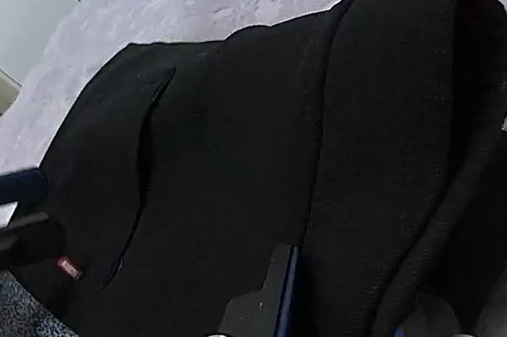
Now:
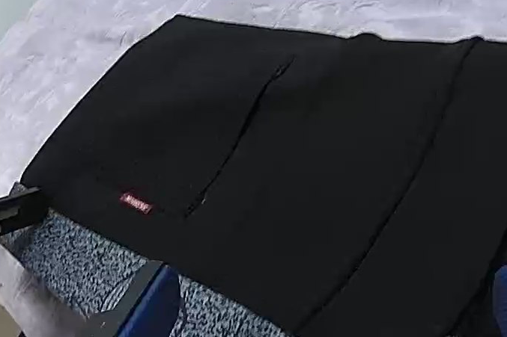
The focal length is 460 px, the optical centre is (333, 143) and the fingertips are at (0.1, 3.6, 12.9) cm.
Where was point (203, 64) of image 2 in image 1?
[113, 99]
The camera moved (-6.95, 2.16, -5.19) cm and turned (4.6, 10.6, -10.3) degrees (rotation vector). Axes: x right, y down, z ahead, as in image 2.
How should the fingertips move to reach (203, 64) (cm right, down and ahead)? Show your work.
Same point in image 1: (113, 99)
Lens distortion: large, but it mostly cancels out here
Without the rotation = (113, 99) rotated by (-4.6, -10.6, 10.3) degrees = (10, 82)
Disparity in x = 10 − 203 = -193 px
Pixels from centre = 10 − 333 = -323 px
Depth = (focal length × move right − pixels from centre × move ahead) ÷ disparity = (460 × (-6.95) − (-323) × (-5.19)) ÷ (-193) = (-3197 − 1676.37) ÷ (-193) = -4873.37 ÷ (-193) = 25.3 cm
Right of the camera ≈ -7.4 cm
Down from the camera ≈ -4.5 cm
From the fingertips = (right, down, depth) − fingertips = (-7.4, -4.5, 25.3) − (0.1, 3.6, 12.9) = (-7.5, -8.1, 12.4) cm
Between the fingers? no
